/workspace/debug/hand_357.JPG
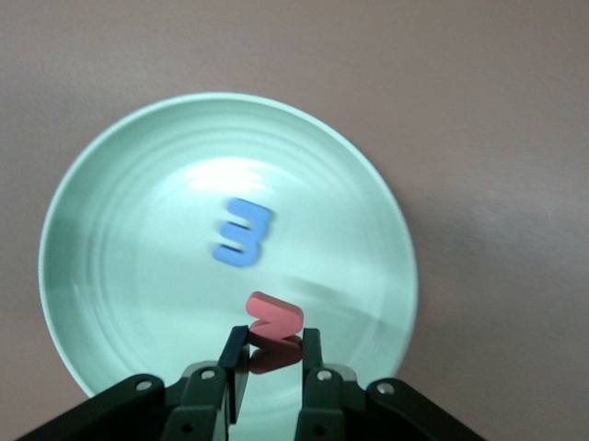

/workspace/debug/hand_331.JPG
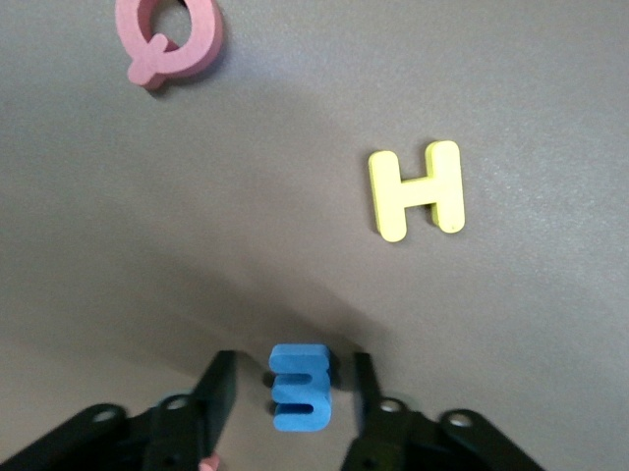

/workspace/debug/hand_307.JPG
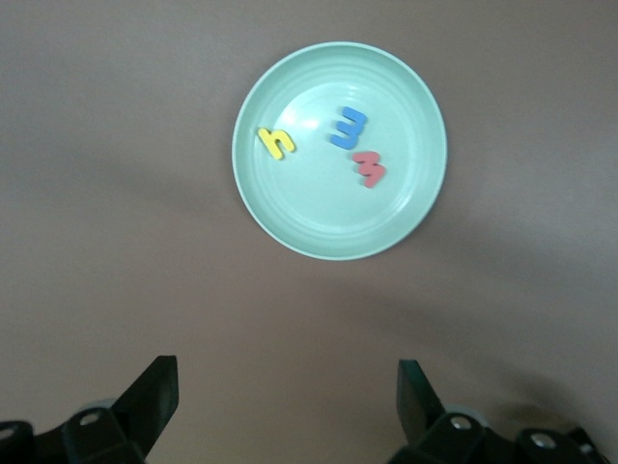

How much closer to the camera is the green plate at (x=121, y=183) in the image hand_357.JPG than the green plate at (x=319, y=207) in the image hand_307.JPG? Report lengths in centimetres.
18.5

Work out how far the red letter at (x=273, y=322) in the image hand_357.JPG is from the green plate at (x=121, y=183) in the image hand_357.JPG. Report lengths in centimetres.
11.8

